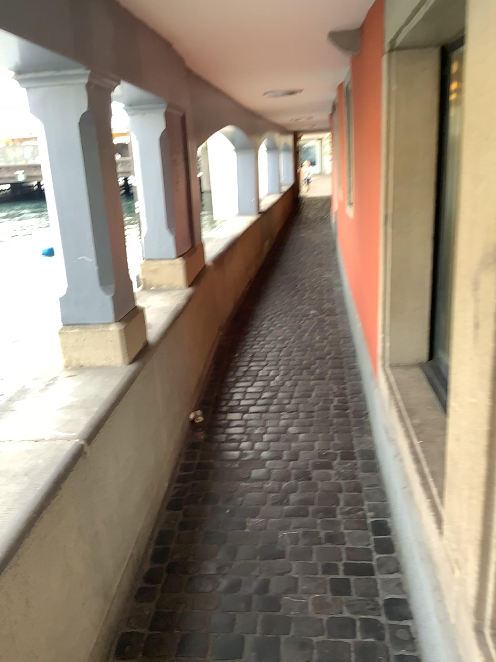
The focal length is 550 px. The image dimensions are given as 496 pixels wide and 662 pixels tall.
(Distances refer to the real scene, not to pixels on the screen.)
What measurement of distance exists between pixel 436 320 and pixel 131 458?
4.97ft

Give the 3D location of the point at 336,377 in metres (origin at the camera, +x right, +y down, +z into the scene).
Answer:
(0.61, 0.37, 3.77)

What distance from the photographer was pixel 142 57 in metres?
2.66

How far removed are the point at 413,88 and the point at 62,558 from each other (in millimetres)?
2130

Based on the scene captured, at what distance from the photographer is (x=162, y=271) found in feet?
11.5

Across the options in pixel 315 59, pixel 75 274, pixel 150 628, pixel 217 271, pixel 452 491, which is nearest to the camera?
pixel 452 491

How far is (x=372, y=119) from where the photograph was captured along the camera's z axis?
274cm

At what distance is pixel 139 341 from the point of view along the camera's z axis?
2.48 meters

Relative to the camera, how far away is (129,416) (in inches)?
83.3

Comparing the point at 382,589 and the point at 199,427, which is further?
the point at 199,427

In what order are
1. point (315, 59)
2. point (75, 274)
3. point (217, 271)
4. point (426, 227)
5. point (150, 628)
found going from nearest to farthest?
point (150, 628)
point (75, 274)
point (426, 227)
point (315, 59)
point (217, 271)

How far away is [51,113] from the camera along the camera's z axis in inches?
79.0

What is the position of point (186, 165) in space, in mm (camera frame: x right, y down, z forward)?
(-411, -1067, 3709)

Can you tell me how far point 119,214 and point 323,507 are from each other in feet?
5.02

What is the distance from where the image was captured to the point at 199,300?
3746 millimetres

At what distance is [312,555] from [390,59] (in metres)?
2.04

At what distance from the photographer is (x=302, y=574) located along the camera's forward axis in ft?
6.67

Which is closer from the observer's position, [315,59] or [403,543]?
[403,543]

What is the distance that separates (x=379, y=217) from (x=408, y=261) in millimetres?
266

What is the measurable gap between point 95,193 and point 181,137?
65.6 inches

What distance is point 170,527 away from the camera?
2354mm

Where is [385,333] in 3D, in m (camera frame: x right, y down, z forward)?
(0.65, 0.05, 2.58)

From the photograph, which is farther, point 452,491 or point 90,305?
point 90,305
